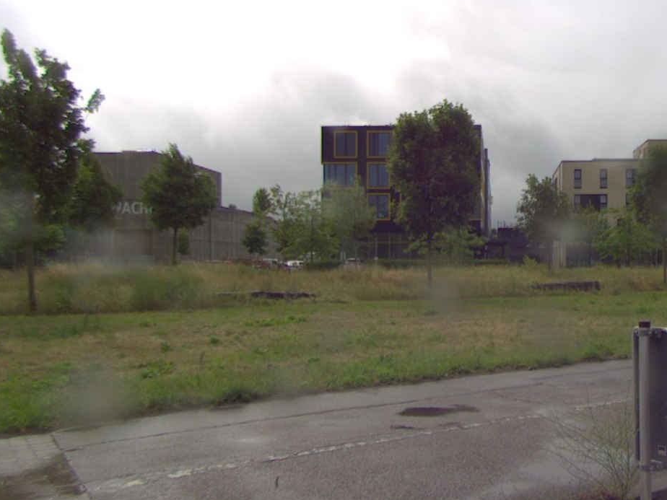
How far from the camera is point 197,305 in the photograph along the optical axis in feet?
69.6

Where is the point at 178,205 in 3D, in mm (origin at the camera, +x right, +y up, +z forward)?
(-10616, 3029, 53589)

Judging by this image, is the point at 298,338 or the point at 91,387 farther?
the point at 298,338

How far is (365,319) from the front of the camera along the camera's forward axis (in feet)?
52.1

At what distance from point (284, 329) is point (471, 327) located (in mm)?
3553

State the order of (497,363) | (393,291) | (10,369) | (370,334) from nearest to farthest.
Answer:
(497,363) < (10,369) < (370,334) < (393,291)

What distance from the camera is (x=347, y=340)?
11.6m

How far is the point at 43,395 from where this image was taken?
291 inches

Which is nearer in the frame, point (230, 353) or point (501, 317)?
point (230, 353)

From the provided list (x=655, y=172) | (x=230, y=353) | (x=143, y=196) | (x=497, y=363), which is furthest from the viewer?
(x=143, y=196)

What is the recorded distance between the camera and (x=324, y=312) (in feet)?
60.3

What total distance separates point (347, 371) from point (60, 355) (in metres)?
4.71

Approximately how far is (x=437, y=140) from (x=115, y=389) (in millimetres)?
19632

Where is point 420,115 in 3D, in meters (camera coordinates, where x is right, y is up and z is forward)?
(3.14, 4.63, 25.47)

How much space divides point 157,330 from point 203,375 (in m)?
6.21

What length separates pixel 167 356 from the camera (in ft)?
34.8

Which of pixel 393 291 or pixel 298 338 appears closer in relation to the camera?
pixel 298 338

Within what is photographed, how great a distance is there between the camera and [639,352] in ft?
31.9

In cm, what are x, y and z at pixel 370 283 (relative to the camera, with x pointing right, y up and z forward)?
(138, -116, 2552)

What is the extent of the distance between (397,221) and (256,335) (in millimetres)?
13921

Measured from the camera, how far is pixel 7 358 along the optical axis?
34.5ft

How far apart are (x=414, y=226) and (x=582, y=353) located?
1622cm

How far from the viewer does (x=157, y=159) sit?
55447mm
